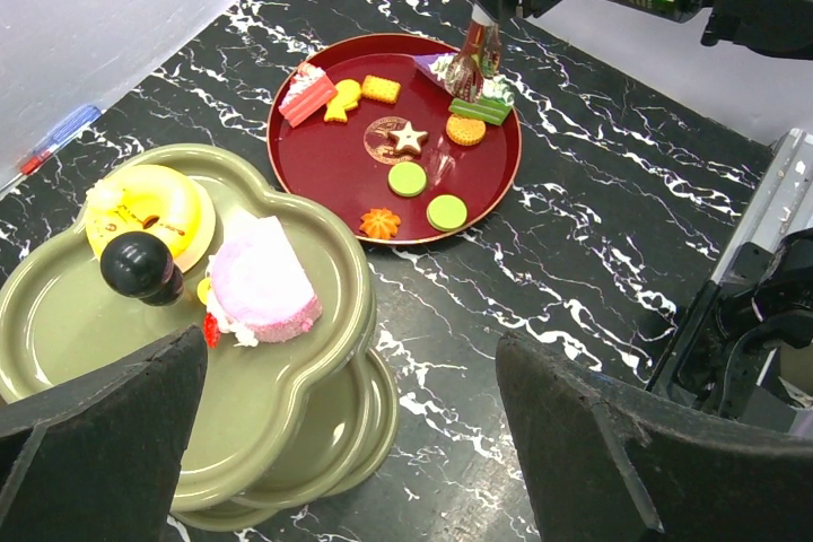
Q: the depth at the black knob located at (141,273)? No need to be exact. Say it as you would aloud.
A: eight inches
Q: Across, is the black knob located at (141,273) bigger than 3 inches? Answer yes or no.
A: no
